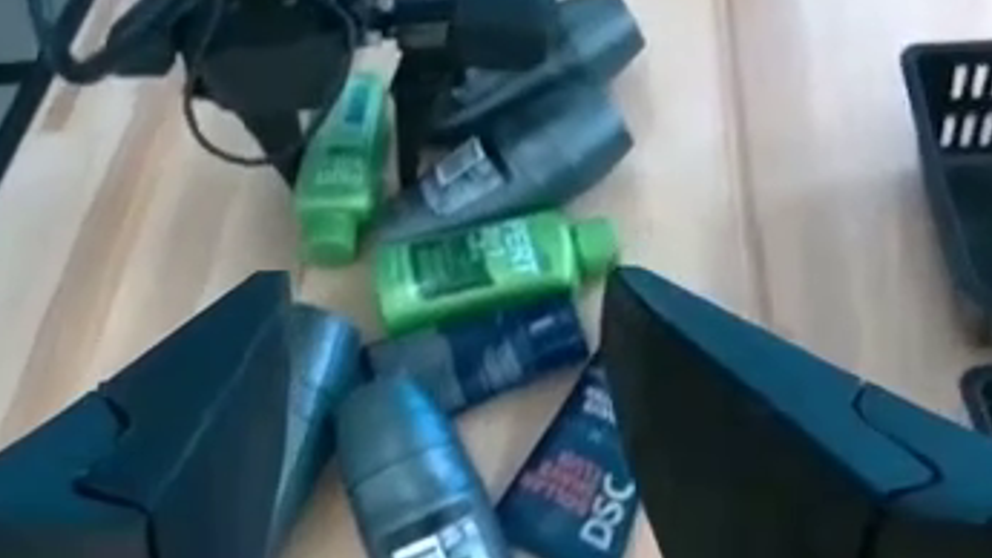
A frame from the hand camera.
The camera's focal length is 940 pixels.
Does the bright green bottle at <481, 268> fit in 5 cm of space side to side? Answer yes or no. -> Yes
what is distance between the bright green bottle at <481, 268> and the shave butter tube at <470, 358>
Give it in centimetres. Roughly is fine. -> My estimate is 4 cm.
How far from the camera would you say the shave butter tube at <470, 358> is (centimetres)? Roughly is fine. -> It's 35 cm away.
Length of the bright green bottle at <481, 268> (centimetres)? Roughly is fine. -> Maybe 10 cm.
